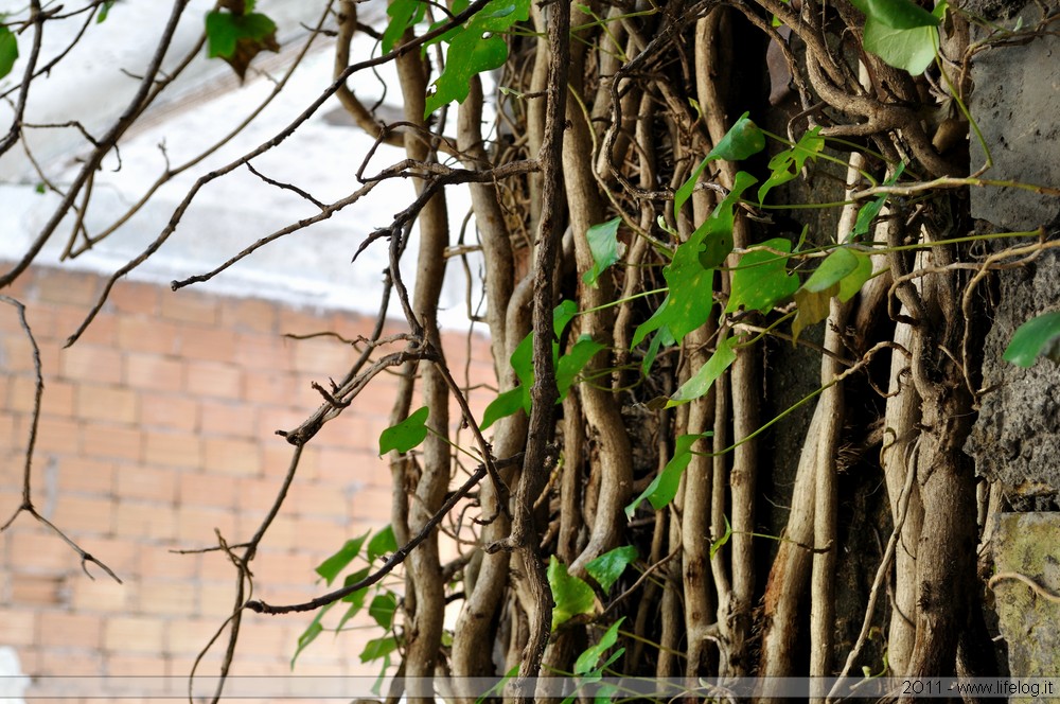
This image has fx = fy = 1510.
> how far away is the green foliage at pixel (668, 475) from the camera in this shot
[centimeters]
84.4
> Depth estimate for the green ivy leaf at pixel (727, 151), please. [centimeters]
78.1
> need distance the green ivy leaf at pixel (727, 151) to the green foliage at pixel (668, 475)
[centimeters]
18.6
